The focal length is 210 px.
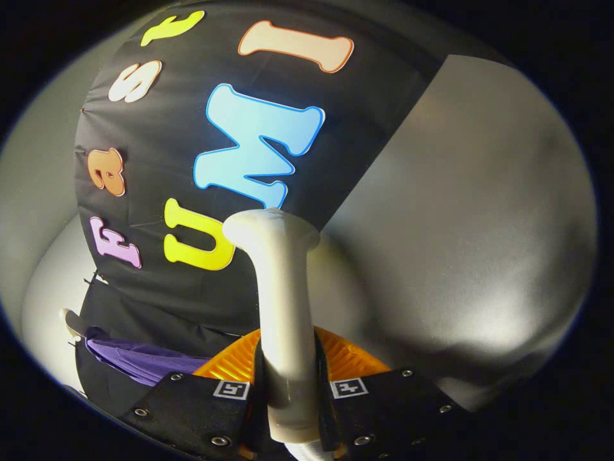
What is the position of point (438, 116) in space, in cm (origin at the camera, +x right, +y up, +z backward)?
(15.6, 15.2, -17.1)

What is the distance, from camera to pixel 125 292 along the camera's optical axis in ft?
2.878

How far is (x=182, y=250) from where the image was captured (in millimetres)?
717

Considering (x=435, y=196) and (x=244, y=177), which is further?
(x=244, y=177)

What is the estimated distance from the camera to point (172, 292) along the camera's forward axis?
846 millimetres

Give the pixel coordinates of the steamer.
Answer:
(283, 301)

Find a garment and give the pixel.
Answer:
(142, 358)

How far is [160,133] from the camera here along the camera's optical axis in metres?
0.438

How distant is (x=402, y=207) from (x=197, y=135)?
0.538 m

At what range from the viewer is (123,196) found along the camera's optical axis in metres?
0.561

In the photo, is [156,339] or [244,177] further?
[156,339]

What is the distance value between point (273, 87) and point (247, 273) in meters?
0.718

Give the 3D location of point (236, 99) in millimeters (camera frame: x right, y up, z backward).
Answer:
(-164, 375, -400)

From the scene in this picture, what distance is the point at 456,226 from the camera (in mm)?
137

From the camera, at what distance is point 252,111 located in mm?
425

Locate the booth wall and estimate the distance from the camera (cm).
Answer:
(173,179), 54.1 cm

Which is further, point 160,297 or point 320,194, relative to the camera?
point 160,297

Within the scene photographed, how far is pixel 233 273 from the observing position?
2.535 feet

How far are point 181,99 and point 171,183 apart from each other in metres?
0.307

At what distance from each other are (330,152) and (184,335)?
3.947ft
